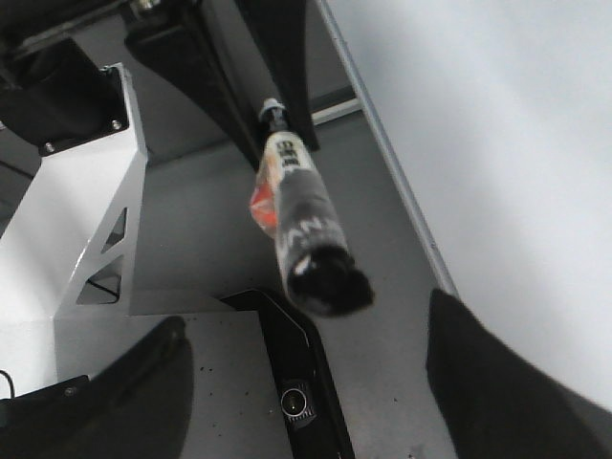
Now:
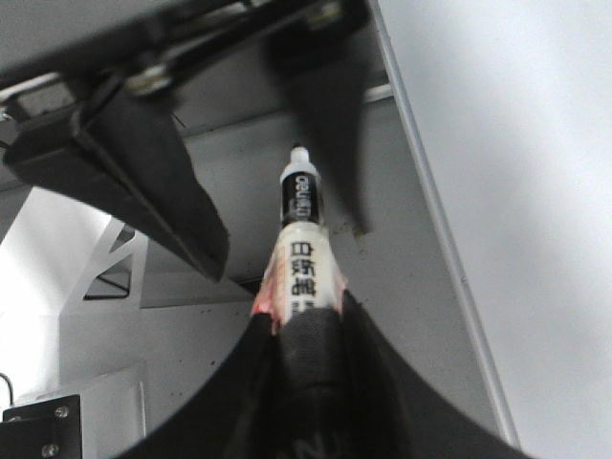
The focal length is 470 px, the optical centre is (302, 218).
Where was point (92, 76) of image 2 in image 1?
moved
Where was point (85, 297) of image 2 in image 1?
[77, 302]
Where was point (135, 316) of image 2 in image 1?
[124, 322]
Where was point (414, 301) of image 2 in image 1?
[389, 302]
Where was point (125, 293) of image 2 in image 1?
[115, 298]
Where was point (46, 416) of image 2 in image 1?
[55, 396]
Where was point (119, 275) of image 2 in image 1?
[109, 280]
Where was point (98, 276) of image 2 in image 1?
[90, 280]
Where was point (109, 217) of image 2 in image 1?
[101, 216]
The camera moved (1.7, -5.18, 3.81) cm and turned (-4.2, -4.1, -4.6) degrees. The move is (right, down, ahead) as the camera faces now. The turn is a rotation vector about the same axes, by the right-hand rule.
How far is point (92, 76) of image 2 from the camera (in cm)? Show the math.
Match in image 1: it moved, so can't triangulate
Depth by eye: about 15.5 cm
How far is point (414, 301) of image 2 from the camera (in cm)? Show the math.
Match in image 1: (389, 302)
Lens distortion: small
Without the rotation = (389, 302) rotated by (4.2, 4.1, 4.6) degrees = (417, 276)
Parallax in y = 276 - 301 = -25 px
Pixels from centre = 276 - 218 = 58 px
Depth = (focal length * move down - pixels from centre * move ahead) / parallax = (470 * (-5.18) - 58 * 3.81) / (-25) = (-2434.6 - 220.98) / (-25) = -2655.58 / (-25) = 106.2 cm
